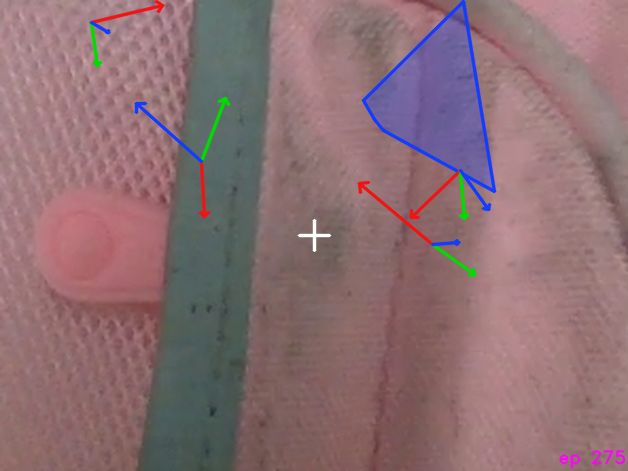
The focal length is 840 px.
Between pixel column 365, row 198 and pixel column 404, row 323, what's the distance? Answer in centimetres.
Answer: 1.5 centimeters
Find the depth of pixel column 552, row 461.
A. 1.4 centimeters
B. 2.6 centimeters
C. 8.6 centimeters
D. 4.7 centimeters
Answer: C
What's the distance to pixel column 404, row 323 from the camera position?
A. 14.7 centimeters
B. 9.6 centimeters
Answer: B
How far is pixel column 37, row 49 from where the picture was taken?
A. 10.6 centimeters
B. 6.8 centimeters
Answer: A
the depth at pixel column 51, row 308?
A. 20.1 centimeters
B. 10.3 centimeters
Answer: B
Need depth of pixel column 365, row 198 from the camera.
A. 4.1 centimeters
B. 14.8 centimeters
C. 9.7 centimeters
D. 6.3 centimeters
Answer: C
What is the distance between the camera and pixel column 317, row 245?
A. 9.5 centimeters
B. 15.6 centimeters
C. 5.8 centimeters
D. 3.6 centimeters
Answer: A
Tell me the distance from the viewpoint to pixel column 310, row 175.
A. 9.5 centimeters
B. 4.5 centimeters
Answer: A
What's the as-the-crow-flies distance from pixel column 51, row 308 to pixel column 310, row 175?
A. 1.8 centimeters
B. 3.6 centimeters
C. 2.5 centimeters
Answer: B
